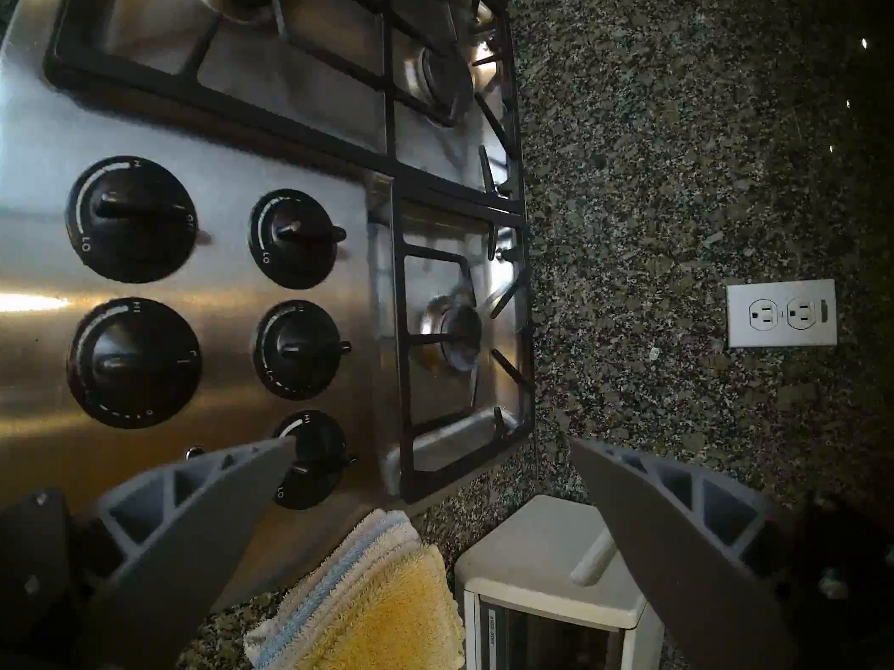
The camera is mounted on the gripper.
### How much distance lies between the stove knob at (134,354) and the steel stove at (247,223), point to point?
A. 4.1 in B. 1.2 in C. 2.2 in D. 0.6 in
A

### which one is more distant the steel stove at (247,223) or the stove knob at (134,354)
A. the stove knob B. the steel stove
B

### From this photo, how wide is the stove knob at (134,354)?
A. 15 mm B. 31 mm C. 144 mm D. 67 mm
D

